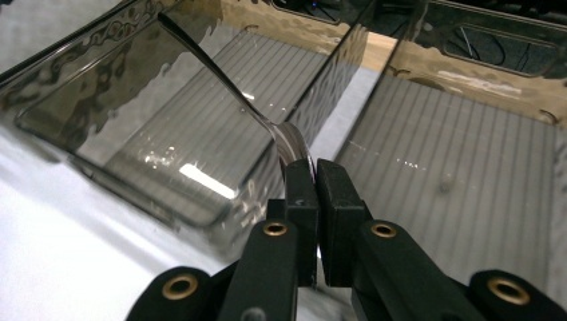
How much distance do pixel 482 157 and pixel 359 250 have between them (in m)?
0.23

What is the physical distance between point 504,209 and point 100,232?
30.5 cm

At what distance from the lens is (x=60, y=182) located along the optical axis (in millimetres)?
242

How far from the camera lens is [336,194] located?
82mm

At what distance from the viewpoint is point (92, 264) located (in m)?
0.20

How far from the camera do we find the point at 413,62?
0.29m

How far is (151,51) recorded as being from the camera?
257mm

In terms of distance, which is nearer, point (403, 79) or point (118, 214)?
point (118, 214)

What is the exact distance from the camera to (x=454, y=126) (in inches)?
10.31

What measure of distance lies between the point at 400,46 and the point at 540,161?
15.6 centimetres

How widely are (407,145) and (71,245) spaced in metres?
0.28

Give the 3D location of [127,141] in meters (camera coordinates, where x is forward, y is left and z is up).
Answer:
(0.262, 0.140, 0.019)

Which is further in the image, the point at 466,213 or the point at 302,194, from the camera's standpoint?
the point at 466,213

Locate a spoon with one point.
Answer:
(221,76)

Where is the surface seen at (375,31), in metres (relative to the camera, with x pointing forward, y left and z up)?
(0.283, -0.091, 0.128)

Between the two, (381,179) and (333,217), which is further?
(381,179)

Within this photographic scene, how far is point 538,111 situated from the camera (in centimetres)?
26.5

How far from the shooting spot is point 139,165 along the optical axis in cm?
24.8
